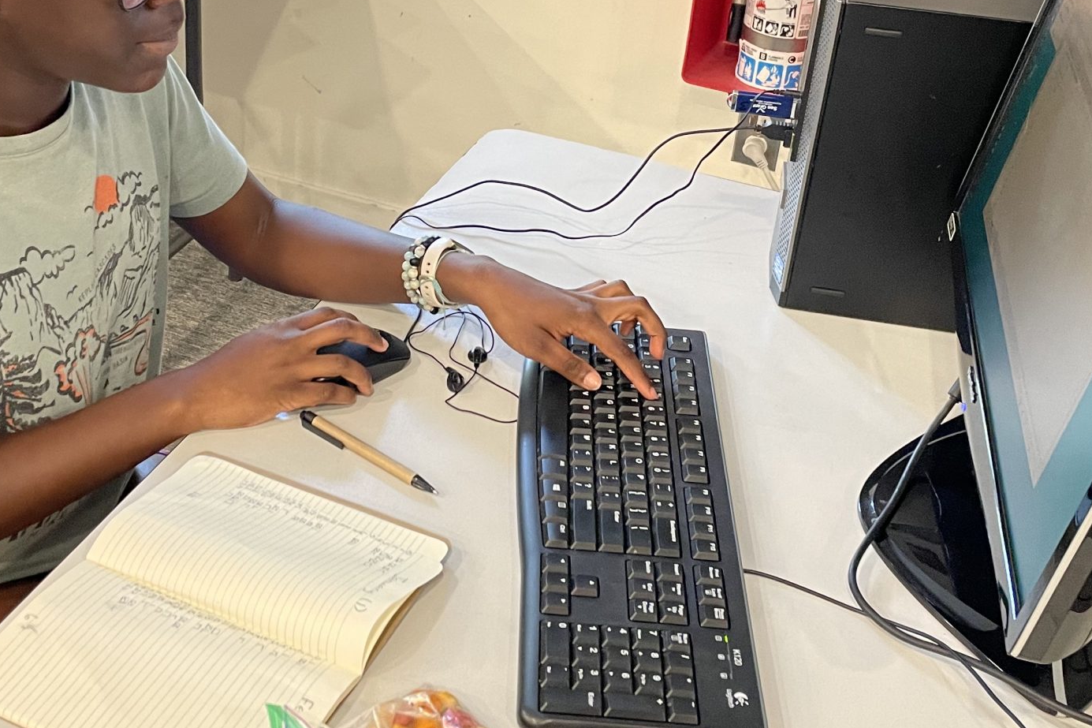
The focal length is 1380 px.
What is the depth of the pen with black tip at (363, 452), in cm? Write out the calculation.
Edge pixels: (299, 413), (436, 492)
Real size ≈ 11.4 cm
Apparent size = √((436 - 299)² + (492 - 413)²) = 158 px
Depth = focal length × real size / apparent size = 1380 × 11.4 / 158 = 99.6 cm
